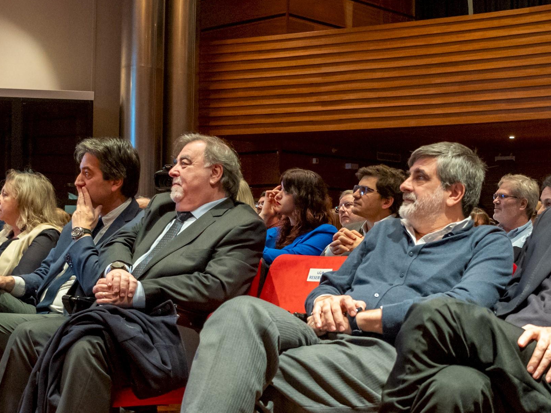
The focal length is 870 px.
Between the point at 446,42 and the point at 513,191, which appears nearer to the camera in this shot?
the point at 513,191

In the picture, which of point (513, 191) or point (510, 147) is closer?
point (513, 191)

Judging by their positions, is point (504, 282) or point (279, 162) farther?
point (279, 162)

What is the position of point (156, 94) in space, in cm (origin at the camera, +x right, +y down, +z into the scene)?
(-113, -107, 865)

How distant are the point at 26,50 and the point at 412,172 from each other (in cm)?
740

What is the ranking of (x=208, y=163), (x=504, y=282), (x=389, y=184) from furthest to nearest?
(x=389, y=184)
(x=208, y=163)
(x=504, y=282)

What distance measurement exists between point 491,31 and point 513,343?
664cm

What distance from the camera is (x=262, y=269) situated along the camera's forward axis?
310 cm

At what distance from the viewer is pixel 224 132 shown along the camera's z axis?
9323 millimetres

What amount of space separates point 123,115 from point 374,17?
338cm

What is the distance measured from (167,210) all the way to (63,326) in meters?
0.71

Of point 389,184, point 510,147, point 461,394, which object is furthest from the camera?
point 510,147

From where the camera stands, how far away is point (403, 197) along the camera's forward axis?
2521 mm

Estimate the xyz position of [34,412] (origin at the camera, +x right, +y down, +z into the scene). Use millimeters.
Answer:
(-705, 609, 2634)

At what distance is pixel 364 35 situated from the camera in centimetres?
860

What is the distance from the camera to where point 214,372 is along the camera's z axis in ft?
5.96

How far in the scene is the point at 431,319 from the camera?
167 cm

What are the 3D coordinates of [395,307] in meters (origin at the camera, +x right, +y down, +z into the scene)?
(0.29, 0.24, 2.09)

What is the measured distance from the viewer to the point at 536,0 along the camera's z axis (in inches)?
391

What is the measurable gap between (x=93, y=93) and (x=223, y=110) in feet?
4.42

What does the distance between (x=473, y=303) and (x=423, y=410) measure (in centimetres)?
58

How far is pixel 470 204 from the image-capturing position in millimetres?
2543

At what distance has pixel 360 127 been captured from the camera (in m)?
8.47
